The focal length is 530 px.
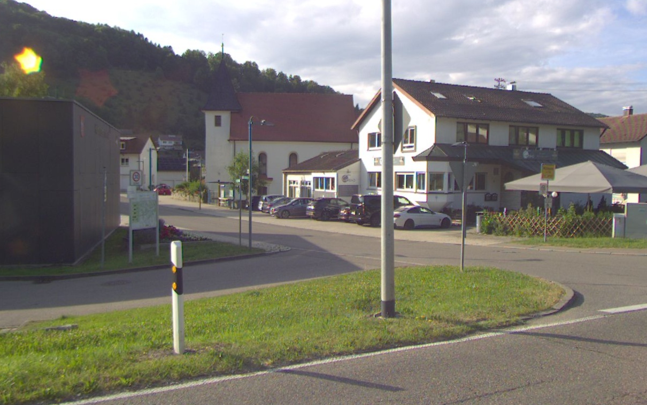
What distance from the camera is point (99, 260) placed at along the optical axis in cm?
1685

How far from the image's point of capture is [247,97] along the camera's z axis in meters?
70.2

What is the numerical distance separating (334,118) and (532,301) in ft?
204

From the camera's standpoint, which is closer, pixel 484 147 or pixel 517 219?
pixel 517 219

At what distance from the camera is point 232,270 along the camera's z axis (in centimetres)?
1524

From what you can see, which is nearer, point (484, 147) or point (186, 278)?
point (186, 278)

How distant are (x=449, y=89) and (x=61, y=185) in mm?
30194

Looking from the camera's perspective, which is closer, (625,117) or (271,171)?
(625,117)

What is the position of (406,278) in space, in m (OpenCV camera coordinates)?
(1.76, 1.56, 11.33)

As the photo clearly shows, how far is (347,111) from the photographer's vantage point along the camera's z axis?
70.0 metres

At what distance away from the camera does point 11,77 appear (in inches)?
2093

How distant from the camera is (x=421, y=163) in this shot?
34.7m

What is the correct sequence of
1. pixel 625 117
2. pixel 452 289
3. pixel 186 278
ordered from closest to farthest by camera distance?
1. pixel 452 289
2. pixel 186 278
3. pixel 625 117

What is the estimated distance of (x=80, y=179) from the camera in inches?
806

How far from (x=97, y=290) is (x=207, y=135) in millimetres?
57651

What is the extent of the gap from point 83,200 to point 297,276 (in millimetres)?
12569

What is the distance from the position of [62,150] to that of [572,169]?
24074mm

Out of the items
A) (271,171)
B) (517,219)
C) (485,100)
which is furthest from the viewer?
(271,171)

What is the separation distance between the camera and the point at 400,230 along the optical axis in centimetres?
2860

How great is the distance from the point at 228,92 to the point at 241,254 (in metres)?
53.9

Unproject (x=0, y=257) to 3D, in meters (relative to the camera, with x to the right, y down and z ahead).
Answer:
(-11.33, 1.85, 18.08)

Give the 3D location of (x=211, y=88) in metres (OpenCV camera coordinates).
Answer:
(-14.85, -14.43, 69.04)

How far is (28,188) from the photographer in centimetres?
1822
